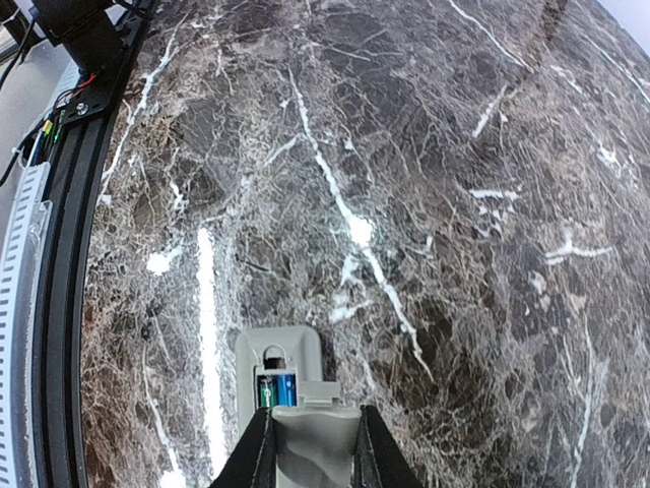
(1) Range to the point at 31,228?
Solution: About 25.3 centimetres
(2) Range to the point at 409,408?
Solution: About 18.2 centimetres
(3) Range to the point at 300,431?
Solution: About 8.7 centimetres
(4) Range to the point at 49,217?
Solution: About 25.9 centimetres
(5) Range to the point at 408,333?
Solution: About 19.9 centimetres
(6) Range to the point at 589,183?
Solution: About 22.5 centimetres
